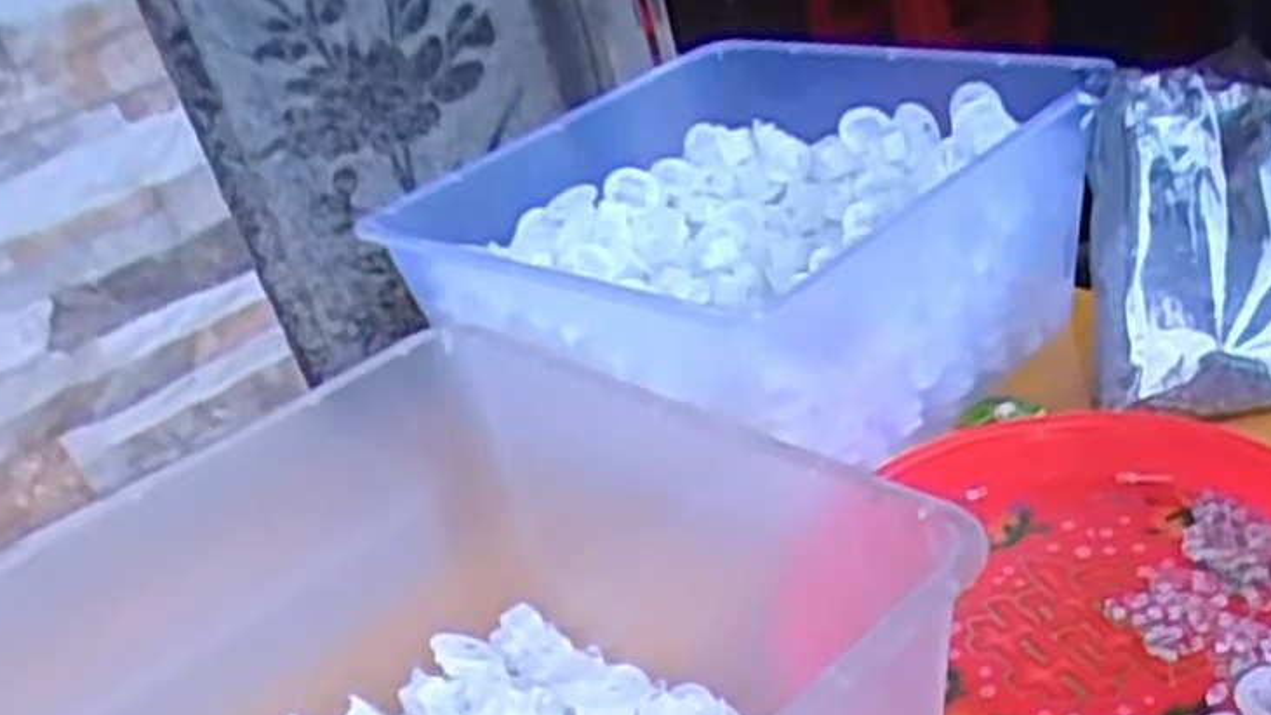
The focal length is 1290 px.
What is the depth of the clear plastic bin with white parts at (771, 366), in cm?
72.5
